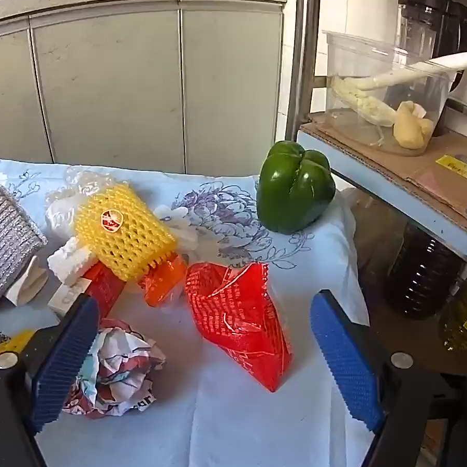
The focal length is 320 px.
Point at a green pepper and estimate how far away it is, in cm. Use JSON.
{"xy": [296, 187], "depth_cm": 28.2}
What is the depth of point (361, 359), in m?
0.072
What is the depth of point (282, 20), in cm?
90.2
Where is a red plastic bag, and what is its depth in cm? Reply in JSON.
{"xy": [233, 310], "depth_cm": 18.8}
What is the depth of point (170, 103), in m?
0.872
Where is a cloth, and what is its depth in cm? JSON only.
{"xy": [224, 457], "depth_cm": 15.1}
